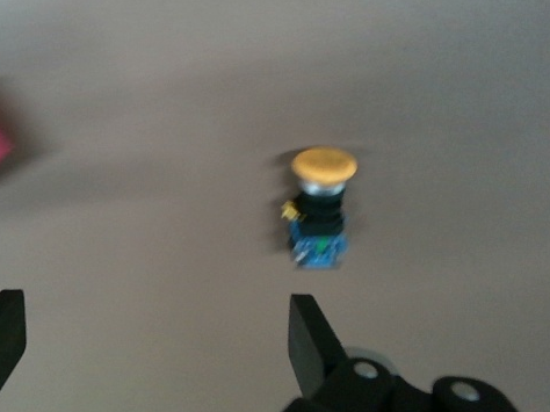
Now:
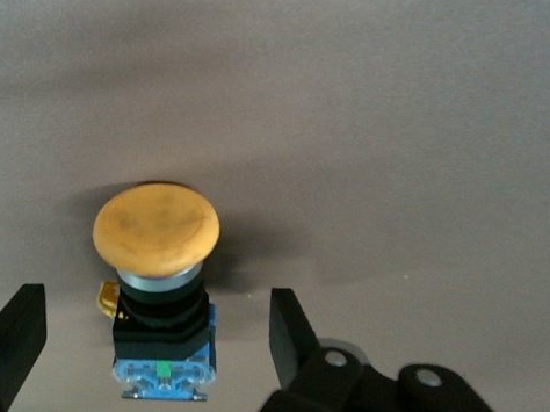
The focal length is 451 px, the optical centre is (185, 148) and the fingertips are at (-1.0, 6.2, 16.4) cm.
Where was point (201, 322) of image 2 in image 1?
[341, 218]
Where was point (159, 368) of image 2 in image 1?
[318, 246]
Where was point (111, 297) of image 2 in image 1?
[288, 209]
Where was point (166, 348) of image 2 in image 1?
[324, 232]
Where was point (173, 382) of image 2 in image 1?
[324, 255]
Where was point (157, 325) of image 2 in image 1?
[320, 217]
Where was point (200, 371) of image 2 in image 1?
[339, 247]
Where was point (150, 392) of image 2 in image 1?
[310, 264]
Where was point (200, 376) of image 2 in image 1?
[339, 250]
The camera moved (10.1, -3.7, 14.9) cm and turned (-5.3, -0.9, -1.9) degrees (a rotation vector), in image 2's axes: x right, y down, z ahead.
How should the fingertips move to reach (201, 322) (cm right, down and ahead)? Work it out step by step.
Match in image 1: (341, 218)
Lens distortion: small
Without the rotation = (341, 218) rotated by (5.3, 0.9, 1.9) degrees = (346, 181)
Parallax in x = 346 − 201 = 145 px
Pixels from centre = 346 − 185 = 161 px
Depth = (focal length × move right − pixels from centre × move ahead) / parallax = (451 × 10.1 − 161 × 14.9) / 145 = (4555.1 − 2398.9) / 145 = 2156.2 / 145 = 14.9 cm
Right of the camera = (x − centre x) × depth / focal length = (201 − 185) × 14.9 / 451 = 0.5 cm
Down from the camera = (y − centre y) × depth / focal length = (322 − 148) × 14.9 / 451 = 5.7 cm
Offset = (right, down, depth) − fingertips = (0.5, 5.7, 14.9) − (-1.0, 6.2, 16.4) = (1.5, -0.5, -1.5) cm
Between the fingers? yes
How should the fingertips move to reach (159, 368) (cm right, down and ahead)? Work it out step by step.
Match in image 1: (318, 246)
Lens distortion: small
Without the rotation = (318, 246) rotated by (5.3, 0.9, 1.9) degrees = (321, 208)
Parallax in x = 321 − 159 = 162 px
Pixels from centre = 321 − 185 = 136 px
Depth = (focal length × move right − pixels from centre × move ahead) / parallax = (451 × 10.1 − 136 × 14.9) / 162 = (4555.1 − 2026.4) / 162 = 2528.7 / 162 = 15.6 cm
Right of the camera = (x − centre x) × depth / focal length = (159 − 185) × 15.6 / 451 = -0.9 cm
Down from the camera = (y − centre y) × depth / focal length = (368 − 148) × 15.6 / 451 = 7.6 cm
Offset = (right, down, depth) − fingertips = (-0.9, 7.6, 15.6) − (-1.0, 6.2, 16.4) = (0.1, 1.4, -0.8) cm
Between the fingers? maybe
